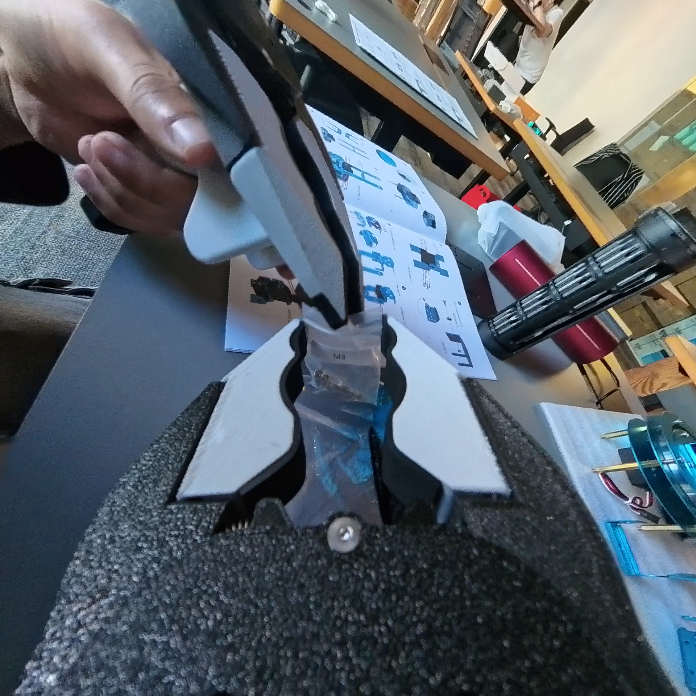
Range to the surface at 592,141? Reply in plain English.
Approximately 419.9 cm.

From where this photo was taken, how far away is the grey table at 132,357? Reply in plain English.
The grey table at 132,357 sits about 16.3 cm away.

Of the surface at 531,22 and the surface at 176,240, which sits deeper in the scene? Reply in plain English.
The surface at 531,22 is further.

